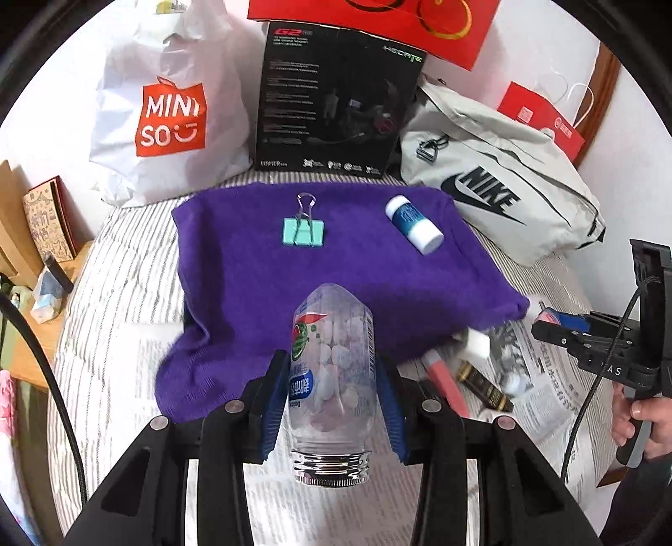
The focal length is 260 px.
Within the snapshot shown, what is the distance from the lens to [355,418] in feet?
0.293

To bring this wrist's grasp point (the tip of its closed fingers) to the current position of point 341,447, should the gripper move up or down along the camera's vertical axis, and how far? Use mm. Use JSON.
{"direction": "down", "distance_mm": 24}

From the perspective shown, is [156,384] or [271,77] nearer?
[156,384]

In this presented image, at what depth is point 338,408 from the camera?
0.089 metres

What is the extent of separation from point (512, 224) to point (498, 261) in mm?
63

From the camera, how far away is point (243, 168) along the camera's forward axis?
33.4cm

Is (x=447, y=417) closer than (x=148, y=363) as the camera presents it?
Yes

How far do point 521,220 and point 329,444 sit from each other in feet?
1.290

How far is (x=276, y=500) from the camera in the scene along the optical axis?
133 millimetres

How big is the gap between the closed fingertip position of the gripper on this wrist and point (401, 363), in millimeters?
106

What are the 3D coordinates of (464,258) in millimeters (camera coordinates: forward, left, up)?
(303, -173, 43)

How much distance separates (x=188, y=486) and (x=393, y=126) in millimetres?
471

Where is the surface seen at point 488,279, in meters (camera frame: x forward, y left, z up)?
(0.271, -0.190, 0.014)

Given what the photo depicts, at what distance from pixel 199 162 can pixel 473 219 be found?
401mm

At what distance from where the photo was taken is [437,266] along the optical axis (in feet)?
0.957

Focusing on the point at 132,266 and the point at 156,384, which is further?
the point at 132,266

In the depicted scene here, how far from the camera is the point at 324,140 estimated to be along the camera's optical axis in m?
0.325

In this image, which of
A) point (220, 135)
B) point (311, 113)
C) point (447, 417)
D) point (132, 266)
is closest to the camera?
point (447, 417)

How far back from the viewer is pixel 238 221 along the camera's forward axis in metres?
0.265

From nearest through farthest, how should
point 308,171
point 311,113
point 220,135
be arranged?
1. point 220,135
2. point 311,113
3. point 308,171

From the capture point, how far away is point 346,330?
0.106 metres

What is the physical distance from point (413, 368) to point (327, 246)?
0.153 m

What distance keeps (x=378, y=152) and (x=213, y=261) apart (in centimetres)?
29.2

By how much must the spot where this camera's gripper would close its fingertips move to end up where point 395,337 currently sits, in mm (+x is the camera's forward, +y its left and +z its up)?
(95, -57, -7)

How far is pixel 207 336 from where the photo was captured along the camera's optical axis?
167 millimetres

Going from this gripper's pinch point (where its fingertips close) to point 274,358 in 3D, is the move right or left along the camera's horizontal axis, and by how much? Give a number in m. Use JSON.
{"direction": "left", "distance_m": 0.024}

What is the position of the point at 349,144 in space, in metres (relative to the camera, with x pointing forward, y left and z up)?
(0.337, -0.026, 0.218)
